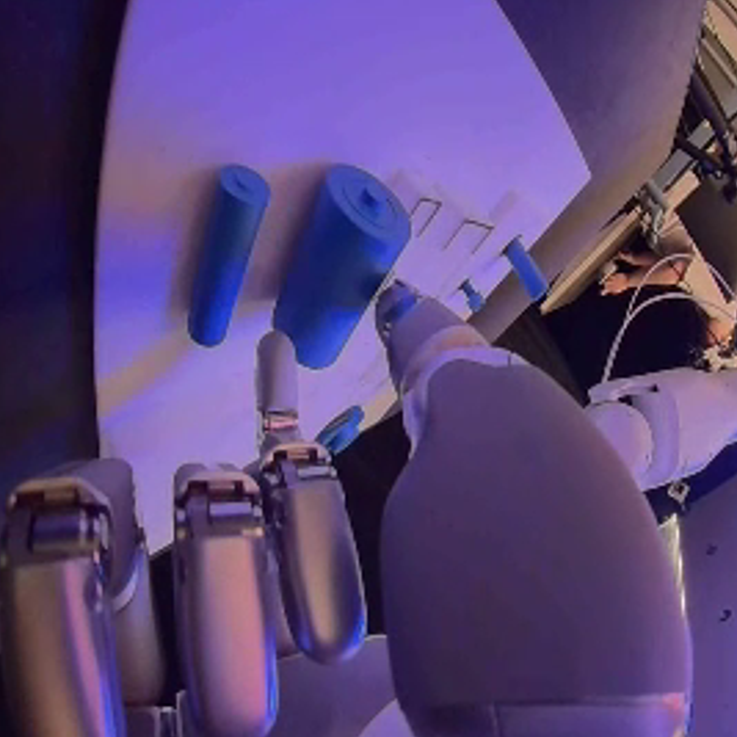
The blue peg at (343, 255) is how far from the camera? 11.4 centimetres
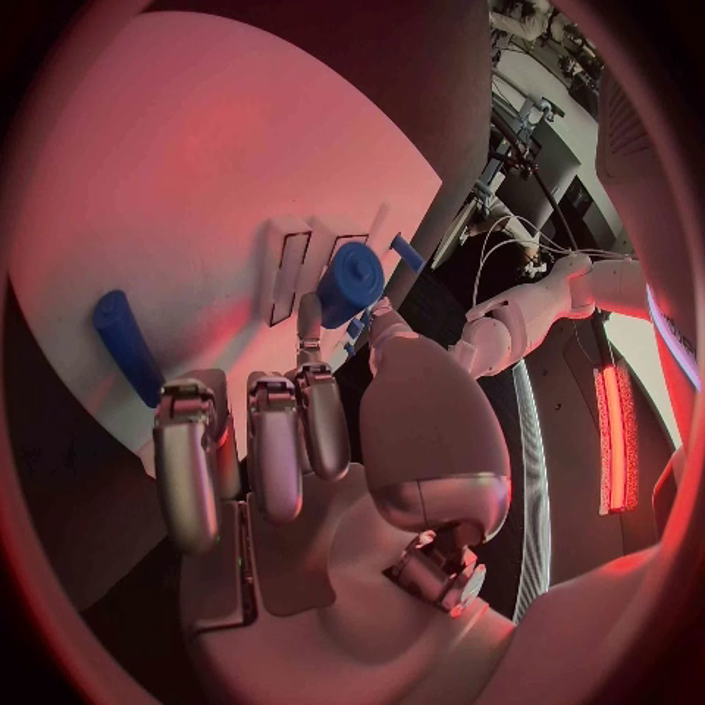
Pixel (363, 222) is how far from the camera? 14.8 centimetres
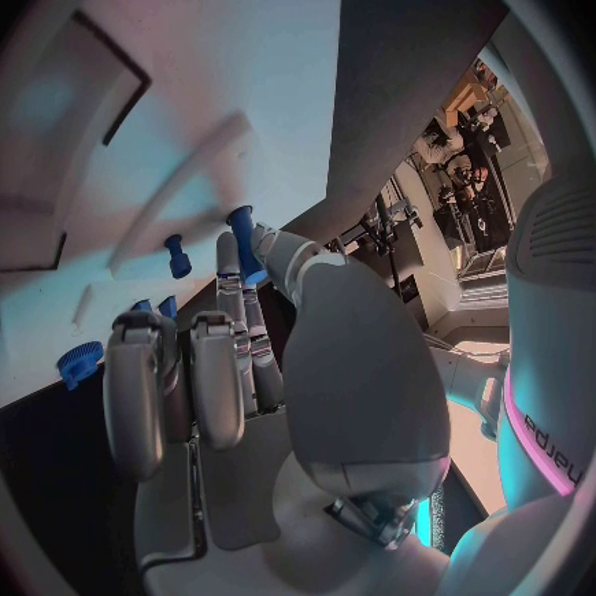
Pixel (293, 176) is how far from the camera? 13.3 centimetres
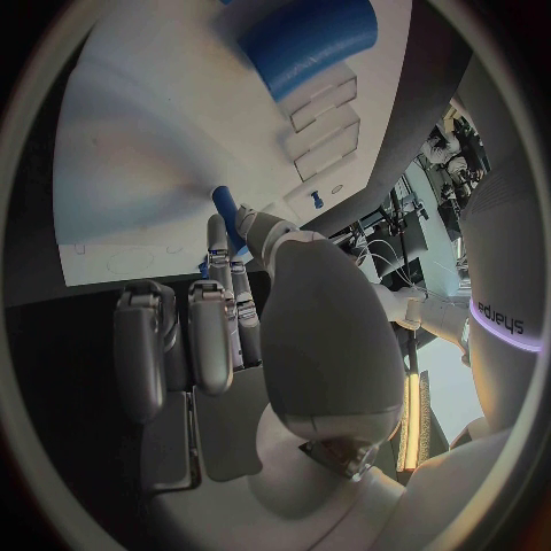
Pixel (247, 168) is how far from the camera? 12.8 centimetres
